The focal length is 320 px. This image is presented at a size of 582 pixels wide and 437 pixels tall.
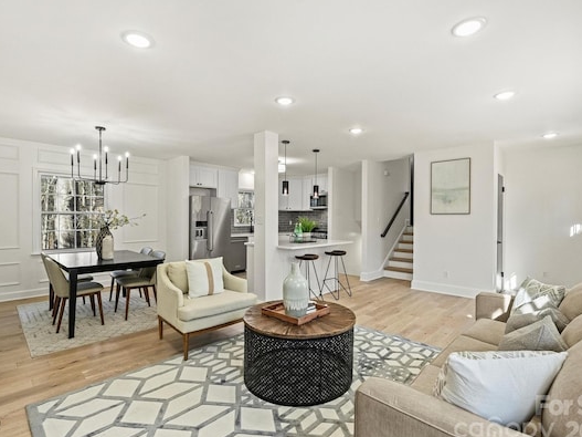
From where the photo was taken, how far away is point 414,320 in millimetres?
3951

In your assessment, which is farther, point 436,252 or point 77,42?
point 436,252

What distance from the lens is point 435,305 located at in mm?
4604

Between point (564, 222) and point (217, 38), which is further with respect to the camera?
point (564, 222)

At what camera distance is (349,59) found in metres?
2.42

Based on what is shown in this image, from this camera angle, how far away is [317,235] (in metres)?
8.19

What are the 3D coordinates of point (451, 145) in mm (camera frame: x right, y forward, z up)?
(2602, 5179, 1178)

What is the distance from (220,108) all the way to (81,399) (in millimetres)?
2854

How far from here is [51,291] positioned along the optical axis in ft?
13.8

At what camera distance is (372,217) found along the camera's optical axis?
262 inches

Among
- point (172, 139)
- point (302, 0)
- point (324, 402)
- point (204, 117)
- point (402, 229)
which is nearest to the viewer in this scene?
point (302, 0)

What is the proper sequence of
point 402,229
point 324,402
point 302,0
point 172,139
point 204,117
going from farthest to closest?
point 402,229, point 172,139, point 204,117, point 324,402, point 302,0

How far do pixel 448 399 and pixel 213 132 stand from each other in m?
4.15

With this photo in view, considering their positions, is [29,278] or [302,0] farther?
[29,278]

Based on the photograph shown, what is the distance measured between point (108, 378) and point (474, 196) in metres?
5.30

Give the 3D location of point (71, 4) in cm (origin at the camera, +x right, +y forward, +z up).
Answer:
(-124, 186, 121)

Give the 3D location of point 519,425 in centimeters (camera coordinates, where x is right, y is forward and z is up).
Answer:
(76, 104, -69)

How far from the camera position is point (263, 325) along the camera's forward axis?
7.39 feet

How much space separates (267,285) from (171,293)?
148 cm

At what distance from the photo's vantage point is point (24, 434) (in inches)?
74.0

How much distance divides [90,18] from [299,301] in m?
2.24

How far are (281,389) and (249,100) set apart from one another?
8.60 ft

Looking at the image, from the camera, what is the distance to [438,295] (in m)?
5.20
